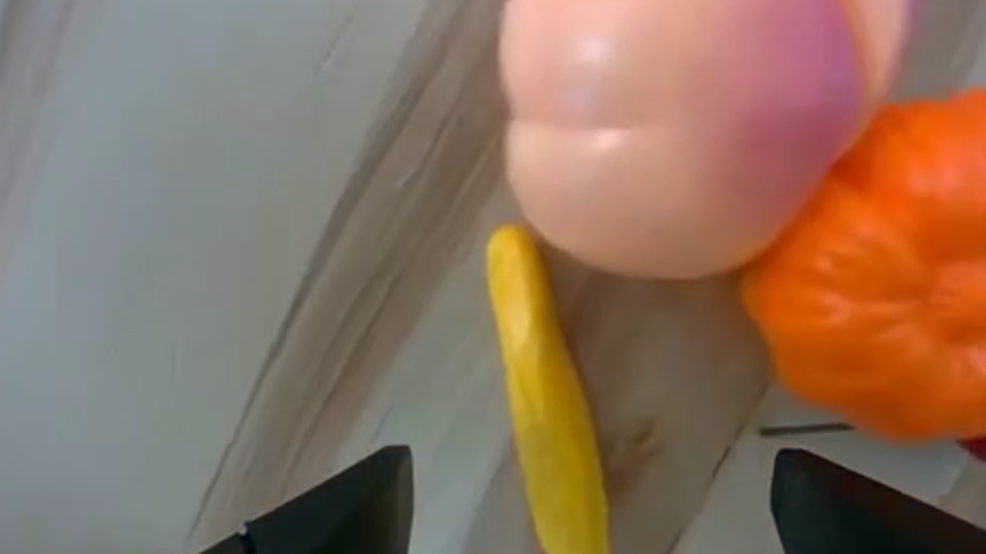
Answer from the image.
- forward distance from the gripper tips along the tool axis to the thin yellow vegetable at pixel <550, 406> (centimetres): 0.9
